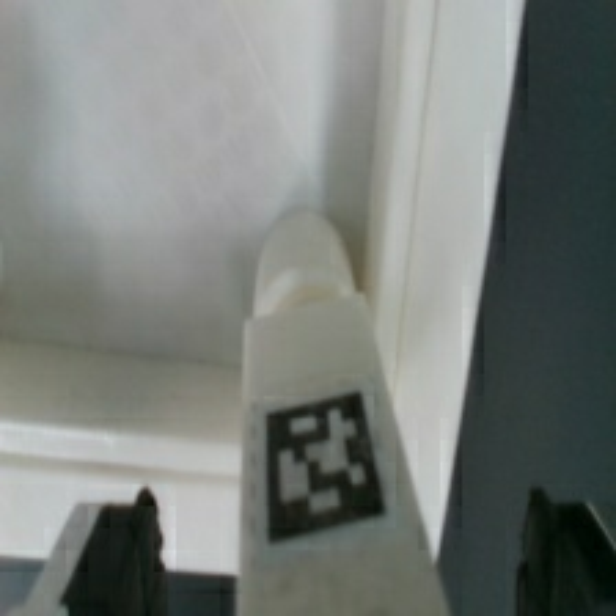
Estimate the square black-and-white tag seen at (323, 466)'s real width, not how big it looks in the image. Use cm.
2.0 cm
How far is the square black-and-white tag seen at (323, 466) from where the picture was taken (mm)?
84 mm
